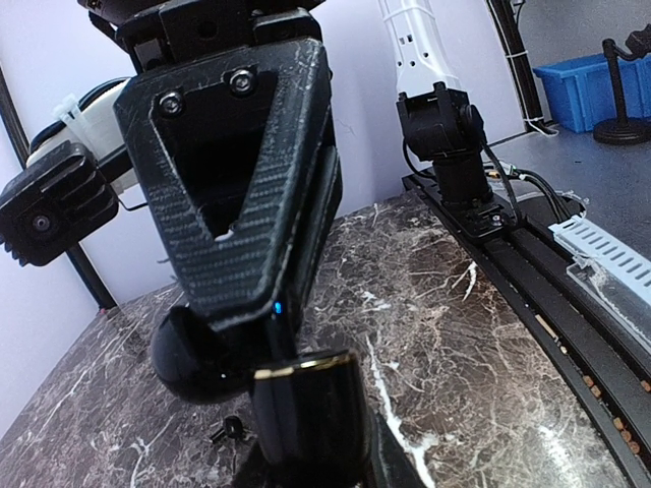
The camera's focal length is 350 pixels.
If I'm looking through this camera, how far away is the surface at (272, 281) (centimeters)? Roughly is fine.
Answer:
6 centimeters
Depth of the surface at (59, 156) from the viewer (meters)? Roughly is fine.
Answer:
0.10 meters
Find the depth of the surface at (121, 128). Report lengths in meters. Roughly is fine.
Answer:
0.08 meters
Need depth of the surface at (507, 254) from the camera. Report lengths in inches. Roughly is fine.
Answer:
12 inches
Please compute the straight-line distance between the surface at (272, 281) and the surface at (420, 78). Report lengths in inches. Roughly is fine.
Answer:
14 inches
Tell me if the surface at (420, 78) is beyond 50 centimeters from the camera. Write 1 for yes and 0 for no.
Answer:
0
